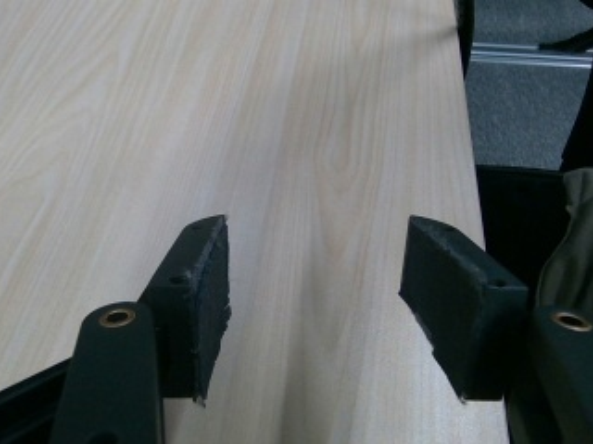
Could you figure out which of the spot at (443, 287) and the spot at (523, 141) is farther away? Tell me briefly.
Farther: the spot at (523, 141)

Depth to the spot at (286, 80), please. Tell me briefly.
Depth: 0.261 m.

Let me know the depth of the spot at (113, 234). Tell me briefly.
Maybe 0.203 m.

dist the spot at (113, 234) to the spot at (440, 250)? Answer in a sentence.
My estimate is 0.170 m.

